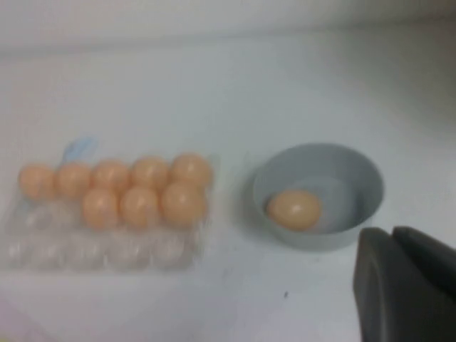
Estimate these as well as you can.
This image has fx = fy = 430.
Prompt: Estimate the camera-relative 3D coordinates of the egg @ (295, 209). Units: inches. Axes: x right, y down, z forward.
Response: (2.7, 1.2, 15.8)

